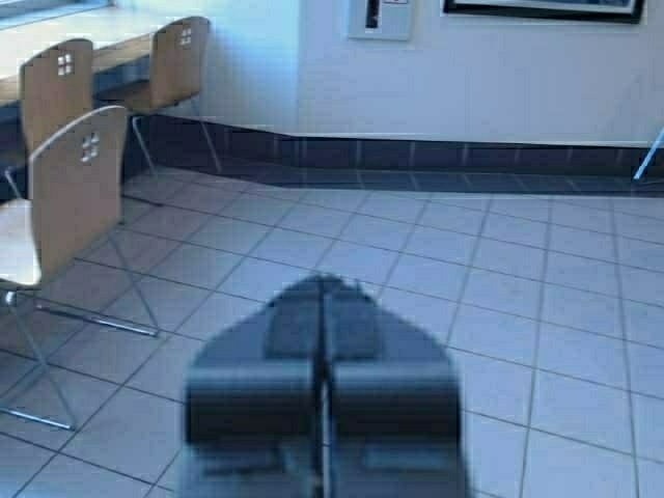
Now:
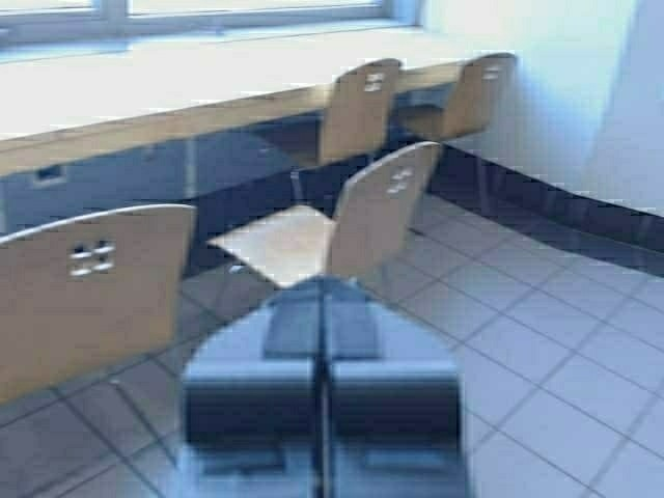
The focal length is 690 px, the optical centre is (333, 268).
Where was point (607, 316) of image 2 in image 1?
[338, 234]
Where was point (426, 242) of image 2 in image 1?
[168, 211]
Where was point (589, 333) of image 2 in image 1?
[326, 253]
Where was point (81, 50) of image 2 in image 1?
out of view
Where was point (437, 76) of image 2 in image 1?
[136, 49]
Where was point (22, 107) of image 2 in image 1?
out of view
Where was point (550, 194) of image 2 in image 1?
[274, 142]
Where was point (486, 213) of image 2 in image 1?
[219, 171]
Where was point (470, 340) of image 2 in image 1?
[221, 287]
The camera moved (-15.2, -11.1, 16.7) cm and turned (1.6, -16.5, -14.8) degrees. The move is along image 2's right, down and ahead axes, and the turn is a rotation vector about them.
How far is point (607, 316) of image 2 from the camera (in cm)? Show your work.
Match in image 1: (338, 234)
Lens distortion: small
Corrected for the turn = (338, 234) rotated by (-1.6, 16.5, 14.8) degrees = (547, 281)
Disparity in x = 547 − 607 = -60 px
Pixels from centre = 547 − 333 = 214 px
Depth = (focal length × move right − pixels from centre × move ahead) ÷ disparity = (690 × (-15.2) − 214 × 16.7) ÷ (-60) = (-10488 − 3573.8) ÷ (-60) = -14061.8 ÷ (-60) = 234.4 cm
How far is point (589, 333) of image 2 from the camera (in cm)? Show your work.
Match in image 1: (326, 253)
Lens distortion: small
Corrected for the turn = (326, 253) rotated by (-1.6, 16.5, 14.8) degrees = (529, 297)
Disparity in x = 529 − 589 = -60 px
Pixels from centre = 529 − 333 = 196 px
Depth = (focal length × move right − pixels from centre × move ahead) ÷ disparity = (690 × (-15.2) − 196 × 16.7) ÷ (-60) = (-10488 − 3273.2) ÷ (-60) = -13761.2 ÷ (-60) = 229.4 cm
